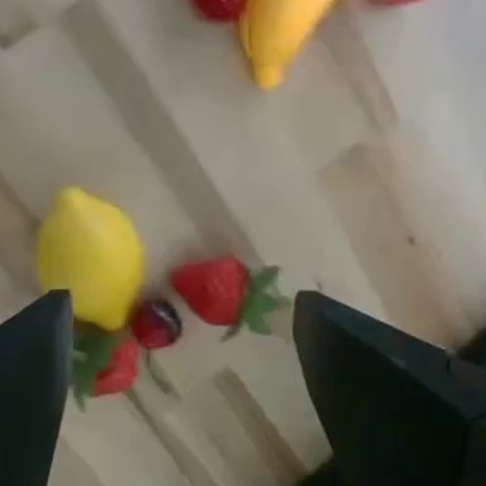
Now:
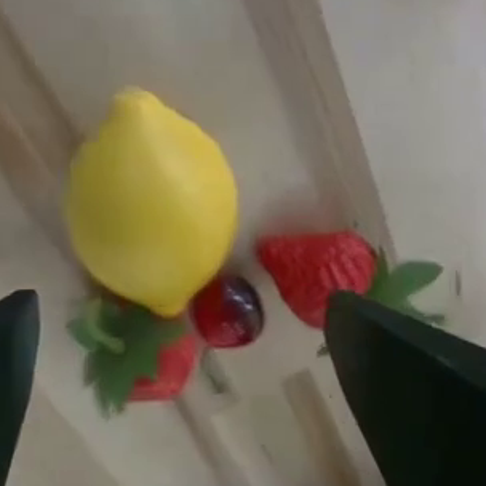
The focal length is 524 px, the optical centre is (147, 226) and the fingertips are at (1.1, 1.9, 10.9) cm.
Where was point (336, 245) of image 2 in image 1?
[216, 264]
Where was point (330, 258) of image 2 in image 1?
[213, 272]
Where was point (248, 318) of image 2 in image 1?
[170, 325]
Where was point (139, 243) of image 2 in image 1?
[86, 278]
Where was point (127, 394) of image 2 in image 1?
[92, 388]
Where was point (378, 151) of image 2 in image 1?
[234, 201]
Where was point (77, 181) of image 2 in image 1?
[41, 247]
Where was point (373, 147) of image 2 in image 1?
[230, 199]
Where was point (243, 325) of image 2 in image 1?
[168, 330]
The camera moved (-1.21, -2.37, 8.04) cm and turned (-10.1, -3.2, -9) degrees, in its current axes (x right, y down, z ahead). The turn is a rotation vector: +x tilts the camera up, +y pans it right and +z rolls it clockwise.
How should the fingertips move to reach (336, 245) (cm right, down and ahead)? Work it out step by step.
Same point in image 1: (216, 264)
Lens distortion: small
Without the rotation = (216, 264) rotated by (10.1, 3.2, 9) degrees = (246, 184)
Shift in x = 246 − 336 = -90 px
Pixels from centre = 246 − 147 = 99 px
Depth = (focal length × move right − pixels from centre × move ahead) ÷ shift = (524 × (-1.21) − 99 × 8.04) ÷ (-90) = (-634.04 − 795.96) ÷ (-90) = -1430 ÷ (-90) = 15.9 cm
Right of the camera = (x − centre x) × depth ÷ focal length = (336 − 147) × 15.9 ÷ 524 = 5.7 cm
Down from the camera = (y − centre y) × depth ÷ focal length = (245 − 226) × 15.9 ÷ 524 = 0.6 cm
Offset = (right, down, depth) − fingertips = (5.7, 0.6, 15.9) − (1.1, 1.9, 10.9) = (4.6, -1.3, 5.0) cm
Would the fingertips close on that exact spot? no
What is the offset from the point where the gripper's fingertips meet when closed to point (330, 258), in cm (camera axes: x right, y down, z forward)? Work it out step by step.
Same point in image 1: (213, 272)
Lens distortion: small
Without the rotation = (213, 272) rotated by (10.1, 3.2, 9) degrees = (242, 192)
Shift in x = 242 − 330 = -88 px
Pixels from centre = 242 − 147 = 95 px
Depth = (focal length × move right − pixels from centre × move ahead) ÷ shift = (524 × (-1.21) − 95 × 8.04) ÷ (-88) = (-634.04 − 763.8) ÷ (-88) = -1397.84 ÷ (-88) = 15.9 cm
Right of the camera = (x − centre x) × depth ÷ focal length = (330 − 147) × 15.9 ÷ 524 = 5.6 cm
Down from the camera = (y − centre y) × depth ÷ focal length = (258 − 226) × 15.9 ÷ 524 = 1.0 cm
Offset = (right, down, depth) − fingertips = (5.6, 1.0, 15.9) − (1.1, 1.9, 10.9) = (4.5, -0.9, 5.0) cm
Would the fingertips close on that exact spot? no
